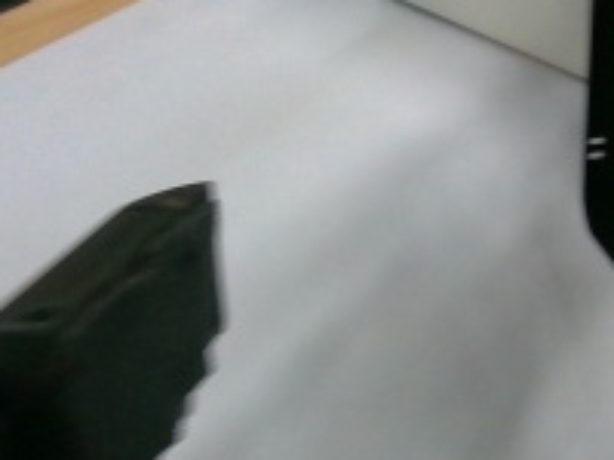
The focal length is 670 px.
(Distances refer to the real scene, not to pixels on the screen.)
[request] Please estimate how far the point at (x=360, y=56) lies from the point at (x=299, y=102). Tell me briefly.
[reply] Around 0.05 m.
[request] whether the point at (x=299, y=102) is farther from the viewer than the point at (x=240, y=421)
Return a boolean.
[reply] true
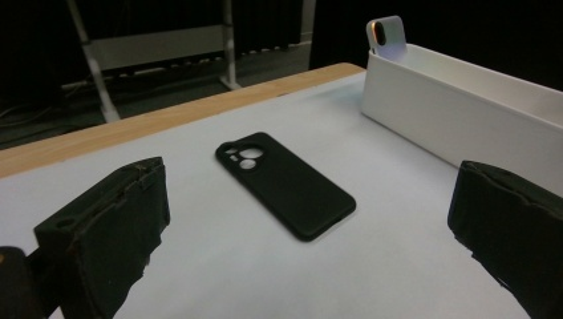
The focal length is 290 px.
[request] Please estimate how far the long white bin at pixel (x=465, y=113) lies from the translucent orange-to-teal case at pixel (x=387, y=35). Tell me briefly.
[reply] Around 0.16 m.
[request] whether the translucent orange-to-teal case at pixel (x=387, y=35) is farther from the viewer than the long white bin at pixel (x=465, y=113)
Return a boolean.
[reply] true
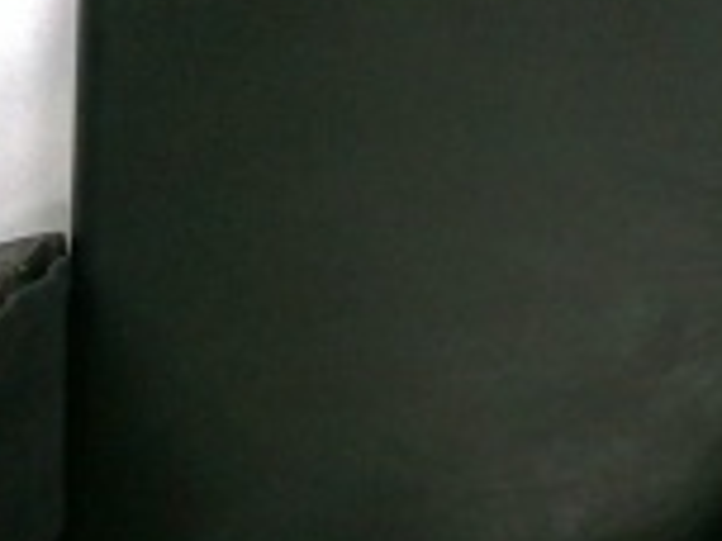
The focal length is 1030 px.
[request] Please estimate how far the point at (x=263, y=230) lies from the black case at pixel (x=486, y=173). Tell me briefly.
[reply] Around 0.02 m.
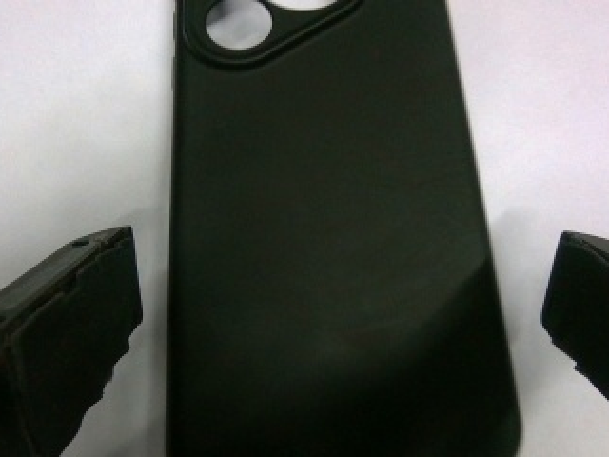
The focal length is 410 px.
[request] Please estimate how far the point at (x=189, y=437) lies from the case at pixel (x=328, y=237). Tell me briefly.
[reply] Around 0.05 m.
